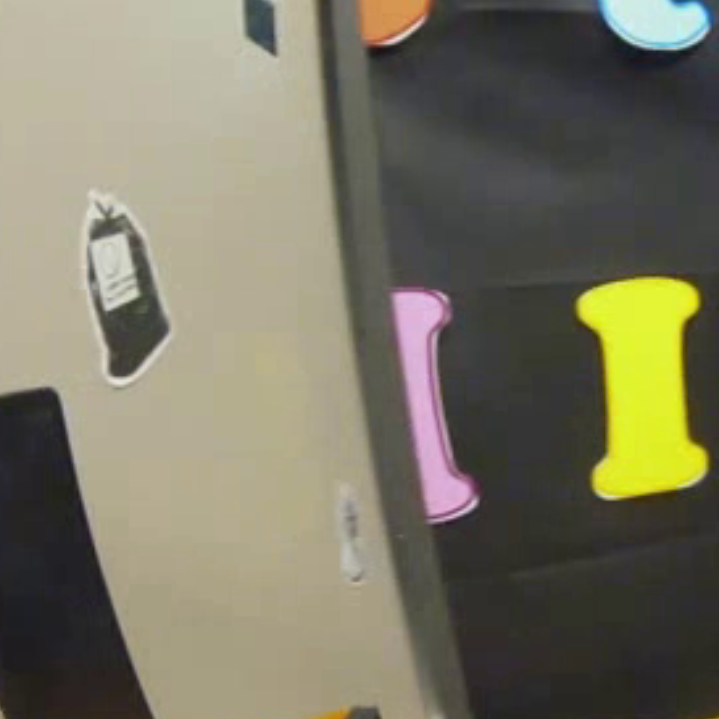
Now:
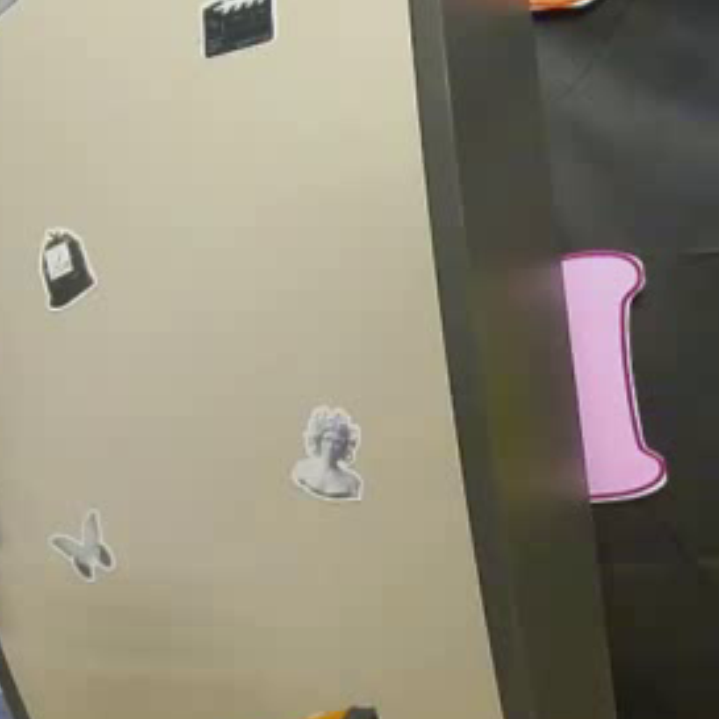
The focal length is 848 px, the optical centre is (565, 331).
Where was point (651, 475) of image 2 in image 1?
[464, 497]
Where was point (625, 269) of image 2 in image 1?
[431, 304]
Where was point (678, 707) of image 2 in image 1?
[511, 711]
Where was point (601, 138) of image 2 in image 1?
[405, 175]
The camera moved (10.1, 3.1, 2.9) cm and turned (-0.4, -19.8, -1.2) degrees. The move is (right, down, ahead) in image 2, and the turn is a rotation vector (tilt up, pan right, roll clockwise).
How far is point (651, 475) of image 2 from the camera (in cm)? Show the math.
Match in image 1: (464, 497)
Lens distortion: too large to triangulate
Depth by eye ~ 85.8 cm
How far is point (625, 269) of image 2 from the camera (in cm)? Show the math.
Match in image 1: (431, 304)
Lens distortion: too large to triangulate
Depth by eye ~ 85.1 cm
